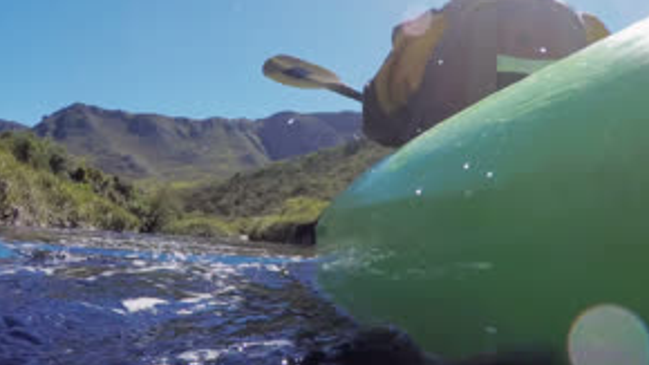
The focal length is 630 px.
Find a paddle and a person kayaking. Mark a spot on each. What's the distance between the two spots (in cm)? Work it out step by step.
Paddle: at (307, 75), depth ≈ 193.1 cm
Person kayaking: at (475, 30), depth ≈ 128.8 cm
Gap across the image ≈ 33.8 cm
Depth gap = 193.1 − 128.8 = 64.3 cm
Straight-line distance = √(gap across the image² + depth gap²) = √(33.8² + 64.3²) = 72.6 cm
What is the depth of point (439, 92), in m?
1.35
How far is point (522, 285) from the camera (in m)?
0.63
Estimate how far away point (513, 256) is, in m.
0.64
